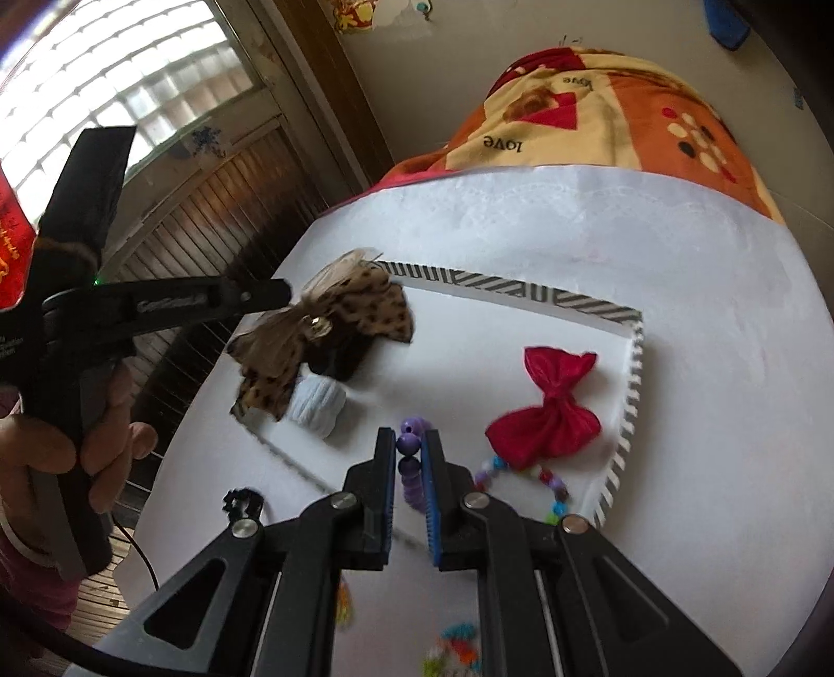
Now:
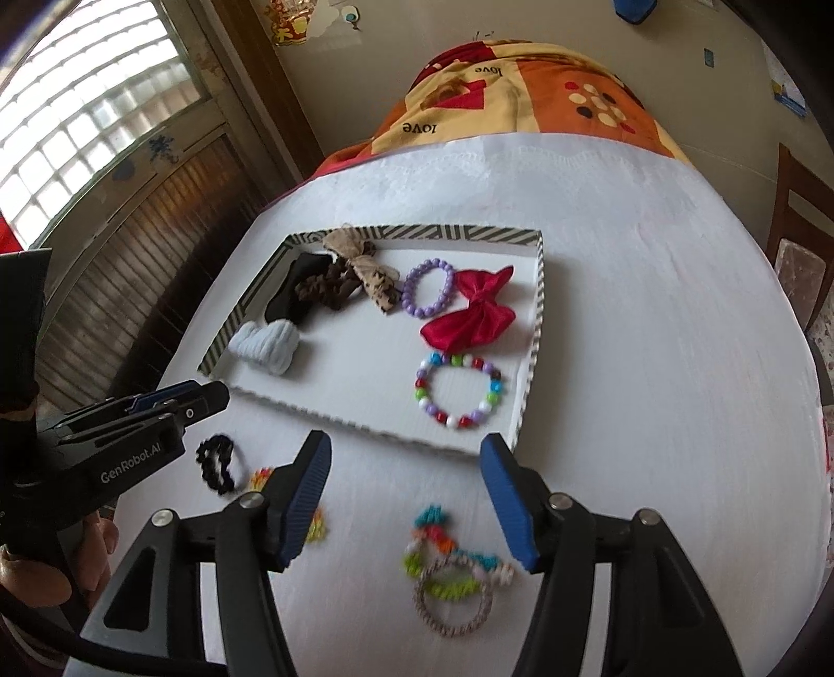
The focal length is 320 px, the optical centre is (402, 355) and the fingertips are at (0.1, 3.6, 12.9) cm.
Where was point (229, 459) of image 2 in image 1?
[257, 516]
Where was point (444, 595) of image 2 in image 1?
out of view
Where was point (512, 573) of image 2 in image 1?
out of view
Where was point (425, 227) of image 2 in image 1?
[506, 281]
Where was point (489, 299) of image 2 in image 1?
[568, 395]
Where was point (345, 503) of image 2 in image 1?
[373, 598]
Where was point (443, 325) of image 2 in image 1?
[513, 428]
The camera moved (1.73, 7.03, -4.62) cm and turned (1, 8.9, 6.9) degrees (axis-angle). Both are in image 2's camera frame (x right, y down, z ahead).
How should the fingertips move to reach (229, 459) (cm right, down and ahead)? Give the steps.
Match in image 1: (257, 516)
Lens distortion: too large to triangulate
Estimated depth ≈ 25.9 cm
Right of the camera ≈ -16.4 cm
Down from the camera ≈ 9.8 cm
From the fingertips = (right, down, depth) - fingertips = (-16.4, 9.8, 25.9) - (0.1, 3.6, 12.9) = (-16.5, 6.2, 13.0) cm
Would the fingertips close on that exact spot? no
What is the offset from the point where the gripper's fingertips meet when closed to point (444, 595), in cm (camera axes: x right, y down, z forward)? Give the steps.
Match in image 1: out of view, so can't triangulate
Estimated depth ≈ 16.5 cm
Right of the camera ≈ 2.8 cm
Down from the camera ≈ 15.7 cm
From the fingertips = (right, down, depth) - fingertips = (2.8, 15.7, 16.5) - (0.1, 3.6, 12.9) = (2.7, 12.1, 3.6) cm
Would the fingertips close on that exact spot? no
